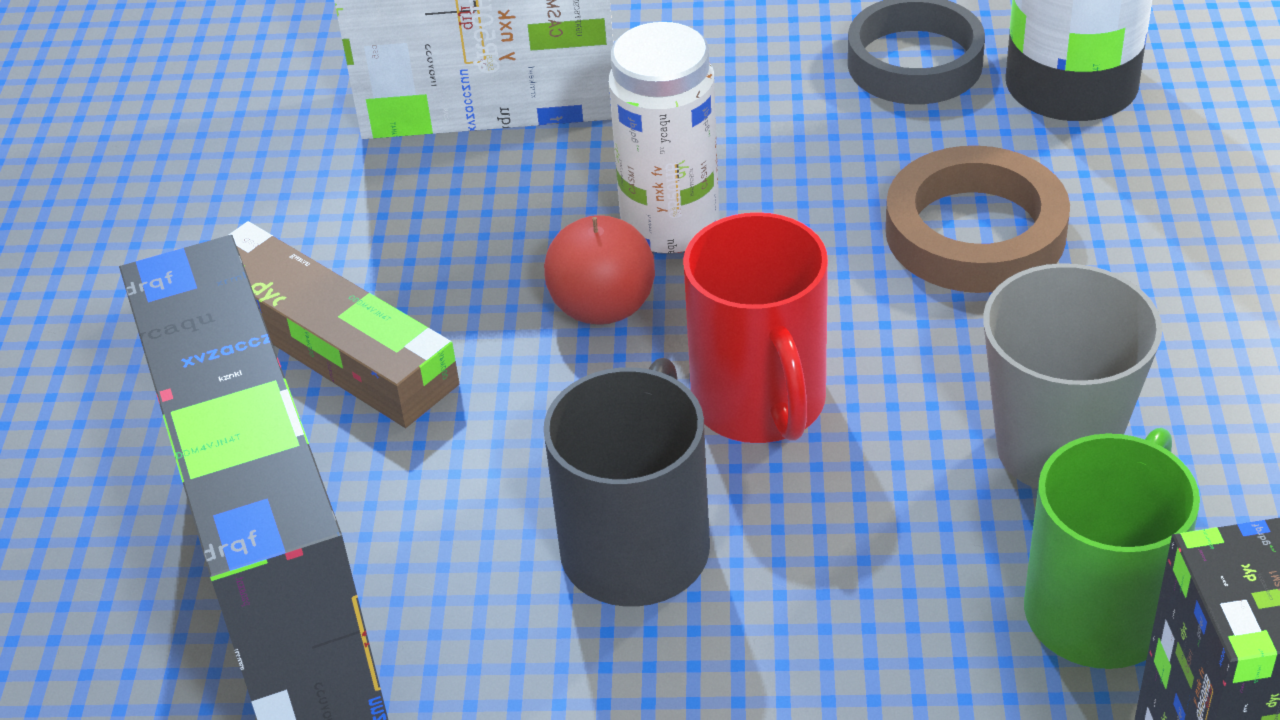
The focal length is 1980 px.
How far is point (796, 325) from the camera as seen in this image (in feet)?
3.442

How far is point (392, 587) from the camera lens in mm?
1046

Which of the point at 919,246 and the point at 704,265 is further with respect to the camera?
the point at 919,246

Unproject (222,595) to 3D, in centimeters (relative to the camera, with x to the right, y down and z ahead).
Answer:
(-18.1, 10.2, 85.7)

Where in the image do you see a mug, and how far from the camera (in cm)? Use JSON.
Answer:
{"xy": [1092, 579], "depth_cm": 93.9}

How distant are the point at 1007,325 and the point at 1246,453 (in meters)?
0.152

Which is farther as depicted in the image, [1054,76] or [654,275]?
[1054,76]

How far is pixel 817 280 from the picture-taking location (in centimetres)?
104.5

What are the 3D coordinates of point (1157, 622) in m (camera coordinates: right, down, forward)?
(0.210, 0.106, 0.801)

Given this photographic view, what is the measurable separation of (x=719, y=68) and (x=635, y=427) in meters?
0.394

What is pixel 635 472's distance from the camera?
107.0 cm

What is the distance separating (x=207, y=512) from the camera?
872 mm

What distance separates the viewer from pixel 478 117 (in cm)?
131.3

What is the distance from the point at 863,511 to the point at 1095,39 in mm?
375

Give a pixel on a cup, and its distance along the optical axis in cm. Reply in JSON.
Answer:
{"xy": [1066, 344], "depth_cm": 108.1}

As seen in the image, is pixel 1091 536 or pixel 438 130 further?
pixel 438 130

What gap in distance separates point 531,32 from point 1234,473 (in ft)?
1.692

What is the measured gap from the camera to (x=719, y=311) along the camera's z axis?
1.042 meters

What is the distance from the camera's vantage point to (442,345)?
1.123m
